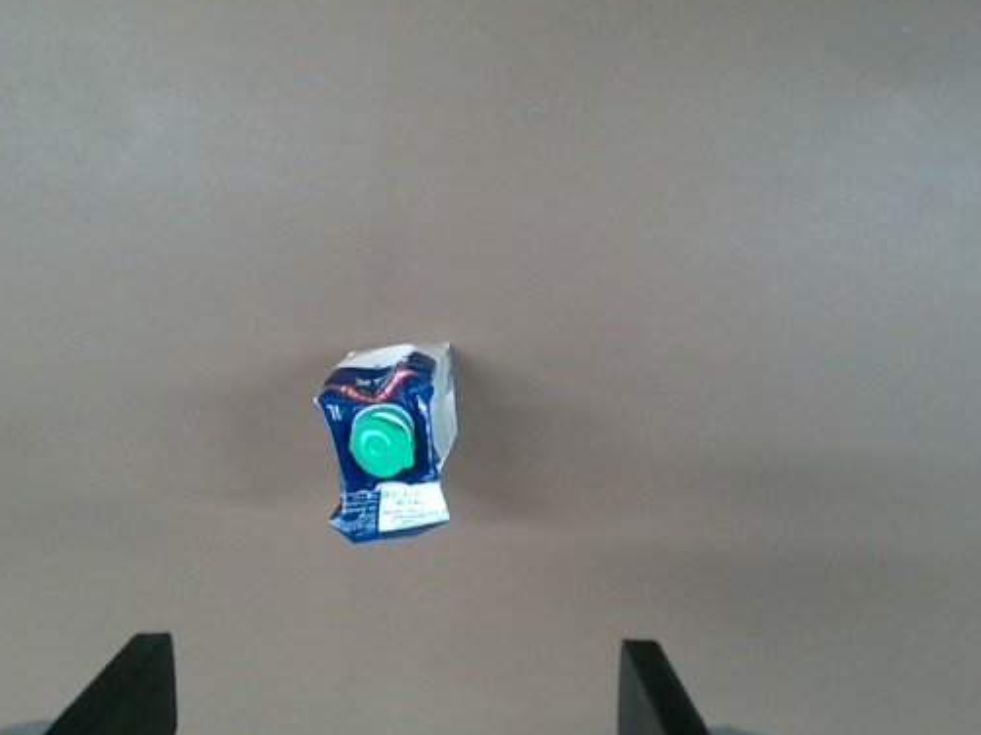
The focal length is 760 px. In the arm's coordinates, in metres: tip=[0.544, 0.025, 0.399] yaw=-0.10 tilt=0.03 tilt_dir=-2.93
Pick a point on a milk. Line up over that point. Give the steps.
Milk: pixel (387, 440)
Going straight down, the gripper lands at: (441, 453)
Gap right in the picture ≈ -0.025 m
Gap up in the picture ≈ 0.009 m
Picture right, in the arm's axes = (cos(yaw), sin(yaw)) = (cos(-0.10), sin(-0.10)) = (0.995, -0.100)
Picture up, in the arm's axes = (-sin(yaw), cos(yaw)) = (0.100, 0.995)
Move = gap right × picture right + gap up × picture up = -0.025 × (0.995, -0.100) + 0.009 × (0.100, 0.995) = (-0.024, 0.011) m
Target = tip + move = (0.544, 0.025) + (-0.024, 0.011) = (0.520, 0.036) m
Length of the move = √((-0.024)² + 0.011²) = 0.026 m
Lined up already (within 0.02 m)? 0.026 ≥ 0.02, so no
